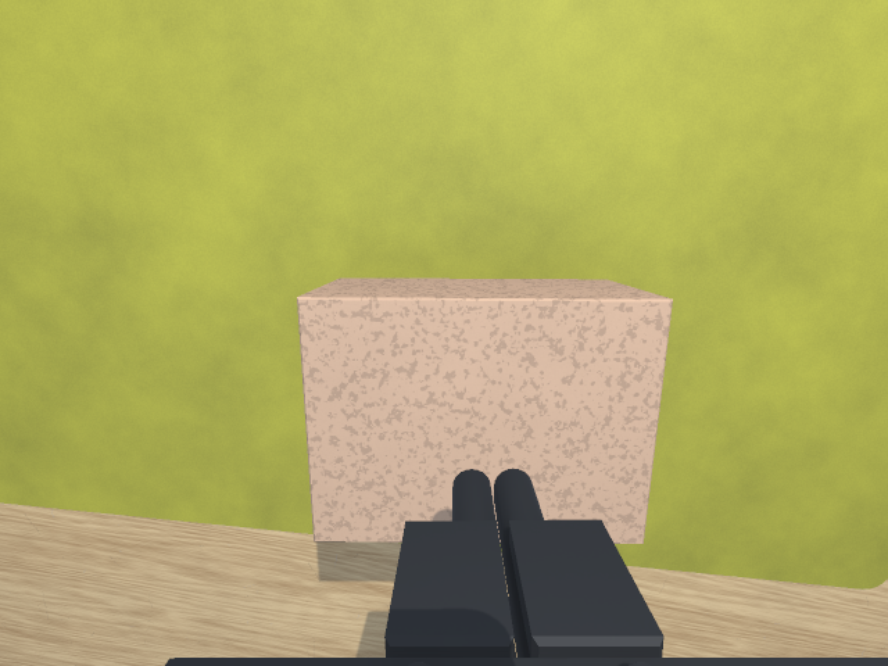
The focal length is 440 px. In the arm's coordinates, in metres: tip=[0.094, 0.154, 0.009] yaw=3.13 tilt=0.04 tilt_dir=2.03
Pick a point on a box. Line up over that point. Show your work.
Box: pixel (479, 398)
Where the gripper would land: (484, 448)
Gap right in the image ≈ -0.002 m
Gap up in the image ≈ 0.020 m
Image right, in the arm's axes = (cos(yaw), sin(yaw)) = (cos(3.13), sin(3.13)) = (-1.000, 0.012)
Image up, in the arm's axes = (-sin(yaw), cos(yaw)) = (-0.012, -1.000)
Move = gap right × image right + gap up × image up = -0.002 × (-1.000, 0.012) + 0.020 × (-0.012, -1.000) = (0.002, -0.020) m
Target = tip + move = (0.094, 0.154) + (0.002, -0.020) = (0.096, 0.134) m
Distance to move = √(0.002² + (-0.020)²) = 0.02010 m
Already lined up (within 0.02 m)? 0.02010 ≥ 0.02, so no
